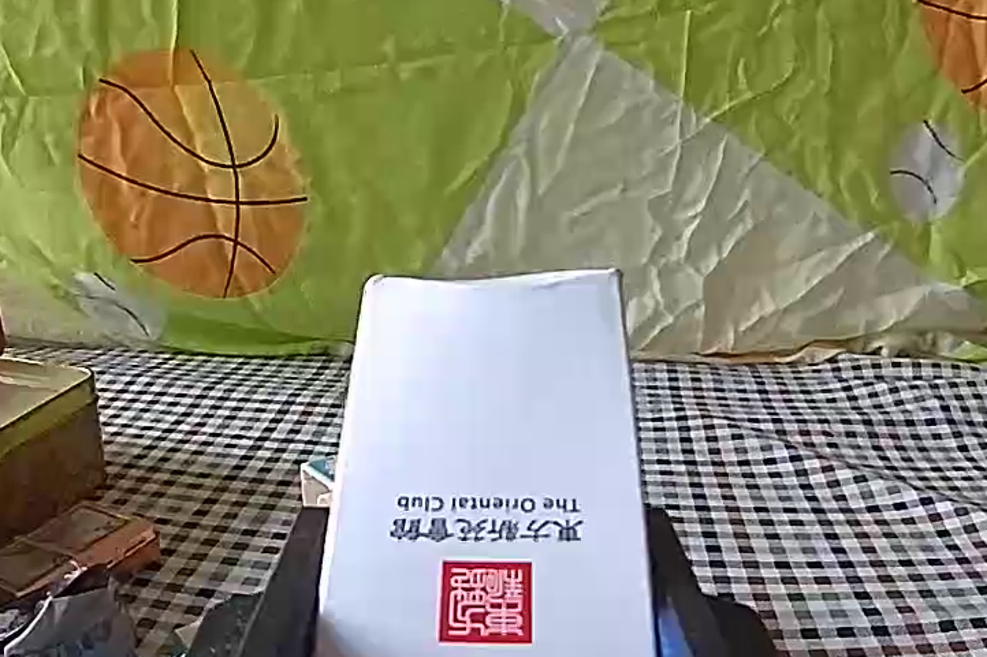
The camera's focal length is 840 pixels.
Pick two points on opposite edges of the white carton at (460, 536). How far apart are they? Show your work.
Real span ≈ 3.9 cm
Endpoints: (328, 541), (645, 531)
Span in the image = √((645 - 328)² + (541 - 531)²) = 317 px
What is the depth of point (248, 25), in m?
0.48
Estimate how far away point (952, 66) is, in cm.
48.9
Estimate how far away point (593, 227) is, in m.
0.52
